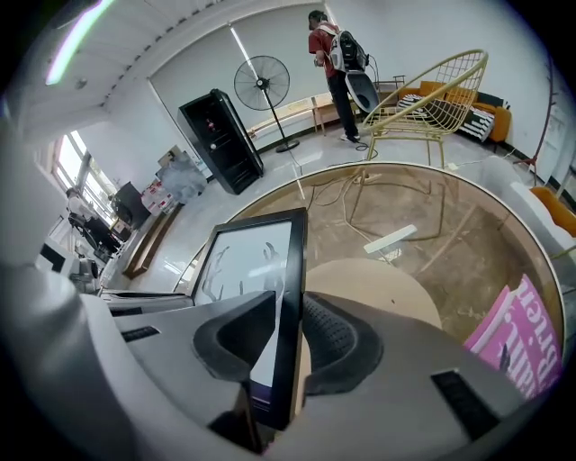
Q1. The spot at pixel (x=191, y=147) is how far from the camera (feet)? A rough figure will do.
A1. 7 ft

Q2. what is distance of the spot at pixel (x=207, y=234) to the camera
Answer in feet. A rough figure will do.
A2. 4 ft

Q3. The spot at pixel (x=286, y=110) to the spot at pixel (x=269, y=108), how far (feet)? A rough figure will do.
A3. 2 ft

Q4. Note to self: check how much farther the spot at pixel (x=286, y=110) is from the camera than the spot at pixel (x=236, y=208). Answer in feet. A rough figure will do.
A4. 3 ft

Q5. Distance of the spot at pixel (x=215, y=140) from the lens (feet)? A rough figure will do.
A5. 4 ft

Q6. i need the depth for the spot at pixel (x=269, y=108)
Answer in feet. A rough figure will do.
A6. 5 ft

Q7. From the camera, how far is the spot at pixel (x=171, y=251) (feet)? A rough figure will do.
A7. 4 ft

